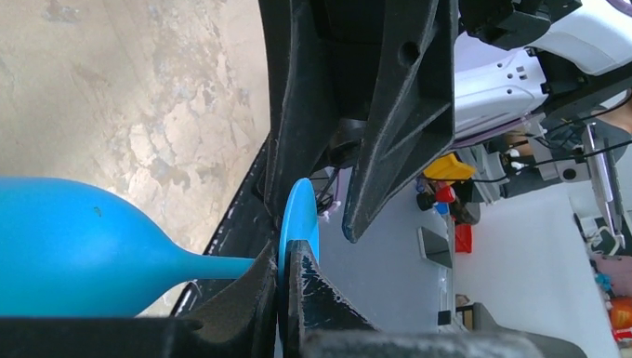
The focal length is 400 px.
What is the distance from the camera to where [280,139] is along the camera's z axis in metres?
0.183

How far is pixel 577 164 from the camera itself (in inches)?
30.33

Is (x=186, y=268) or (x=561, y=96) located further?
(x=561, y=96)

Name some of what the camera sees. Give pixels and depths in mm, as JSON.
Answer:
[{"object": "bowl", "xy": [23, 247], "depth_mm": 146}]

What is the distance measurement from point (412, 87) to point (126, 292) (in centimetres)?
14.9

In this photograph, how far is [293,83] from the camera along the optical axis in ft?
0.598

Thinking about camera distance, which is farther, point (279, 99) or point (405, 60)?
point (279, 99)

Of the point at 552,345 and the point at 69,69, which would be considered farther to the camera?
the point at 552,345

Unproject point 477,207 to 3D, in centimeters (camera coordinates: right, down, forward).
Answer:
(72.1, 12.8, 179.1)

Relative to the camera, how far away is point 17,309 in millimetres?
146

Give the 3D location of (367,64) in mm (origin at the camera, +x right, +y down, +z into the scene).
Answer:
(25, -57, 199)

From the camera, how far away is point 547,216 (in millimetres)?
2925

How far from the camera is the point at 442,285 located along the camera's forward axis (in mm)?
868

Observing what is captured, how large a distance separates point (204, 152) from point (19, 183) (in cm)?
28.3

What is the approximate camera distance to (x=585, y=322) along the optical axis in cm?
227.7

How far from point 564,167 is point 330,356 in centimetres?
90.8

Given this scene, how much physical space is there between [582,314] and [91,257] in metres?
2.819

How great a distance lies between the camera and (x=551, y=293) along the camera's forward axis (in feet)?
8.207
